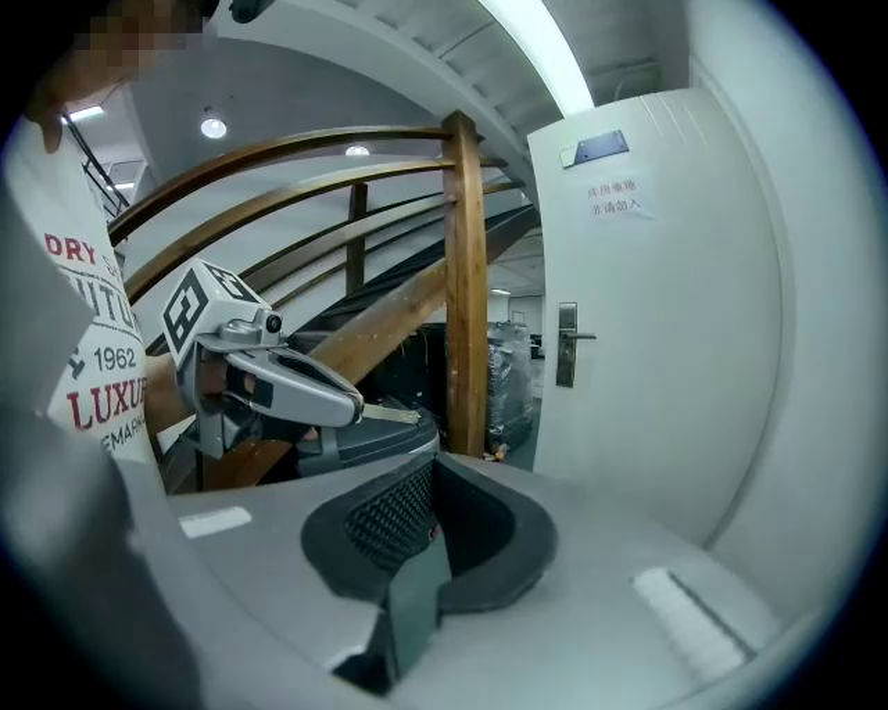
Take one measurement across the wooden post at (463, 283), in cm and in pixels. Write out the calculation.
True size ≈ 20.4 cm
Opposite edges: (447, 283), (488, 283)
Apparent size = 488 - 447 = 41 px
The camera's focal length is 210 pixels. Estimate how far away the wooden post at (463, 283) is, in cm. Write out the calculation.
Distance = focal length × true size / apparent size = 210 × 20.4 / 41 = 104.5 cm
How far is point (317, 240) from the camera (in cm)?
53.9
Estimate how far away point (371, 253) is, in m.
2.082
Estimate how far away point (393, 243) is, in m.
2.234
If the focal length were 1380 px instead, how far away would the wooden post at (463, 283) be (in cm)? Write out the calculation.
Distance = focal length × true size / apparent size = 1380 × 20.4 / 41 = 686.6 cm
